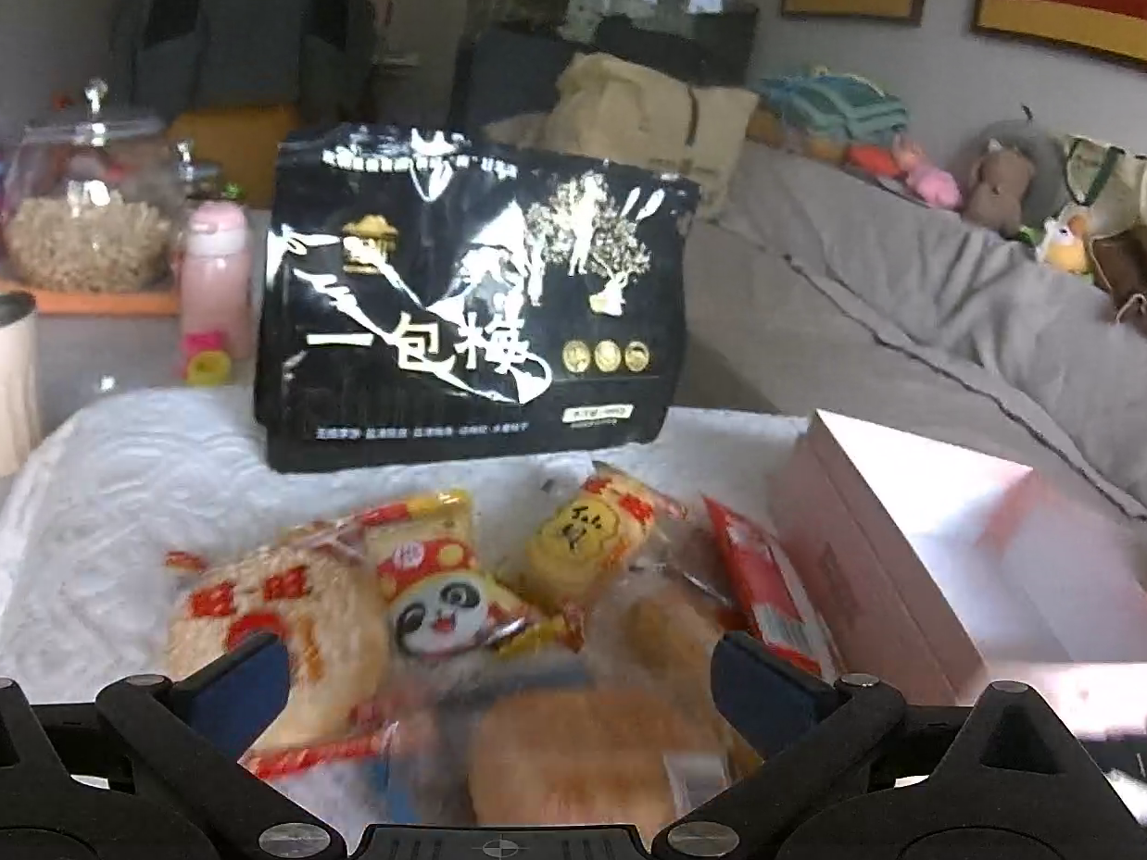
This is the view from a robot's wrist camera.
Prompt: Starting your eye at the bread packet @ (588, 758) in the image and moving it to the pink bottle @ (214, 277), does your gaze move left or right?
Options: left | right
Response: left

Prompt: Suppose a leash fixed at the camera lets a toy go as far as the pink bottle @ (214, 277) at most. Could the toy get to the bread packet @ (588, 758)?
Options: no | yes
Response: yes

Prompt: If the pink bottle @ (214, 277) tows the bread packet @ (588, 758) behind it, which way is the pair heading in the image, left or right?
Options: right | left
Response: left

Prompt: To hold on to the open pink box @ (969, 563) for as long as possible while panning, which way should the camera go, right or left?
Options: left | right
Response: right

